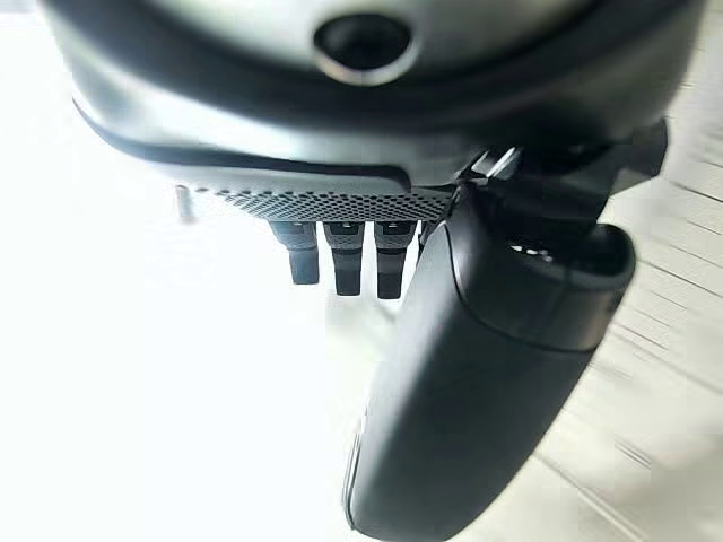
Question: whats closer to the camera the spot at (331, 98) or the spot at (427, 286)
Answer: spot at (331, 98)

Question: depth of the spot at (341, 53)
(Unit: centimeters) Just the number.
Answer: 4.3

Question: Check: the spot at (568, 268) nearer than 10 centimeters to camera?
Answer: Yes

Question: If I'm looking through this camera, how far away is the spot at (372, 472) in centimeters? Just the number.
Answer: 9.1

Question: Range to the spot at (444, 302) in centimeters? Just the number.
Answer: 6.5

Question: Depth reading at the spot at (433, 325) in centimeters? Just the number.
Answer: 6.7

